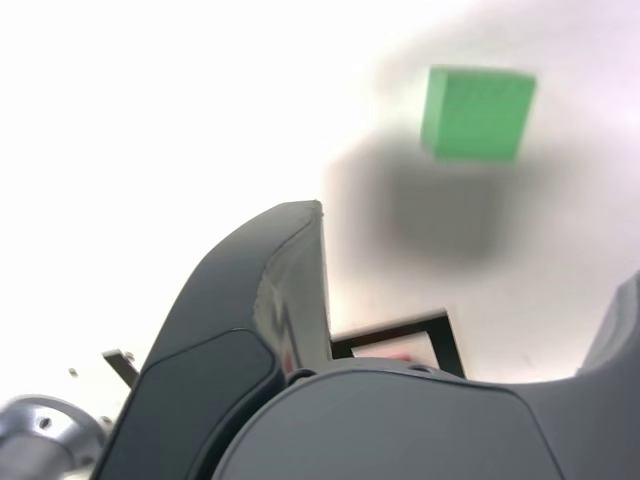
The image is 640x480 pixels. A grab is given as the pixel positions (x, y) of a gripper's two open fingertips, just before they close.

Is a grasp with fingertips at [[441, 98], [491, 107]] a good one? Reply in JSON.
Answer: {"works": false, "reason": "too_narrow"}

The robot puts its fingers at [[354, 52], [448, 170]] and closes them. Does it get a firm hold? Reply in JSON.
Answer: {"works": false, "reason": "slips"}

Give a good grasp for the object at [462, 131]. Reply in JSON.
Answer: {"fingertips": [[444, 177], [487, 24]]}

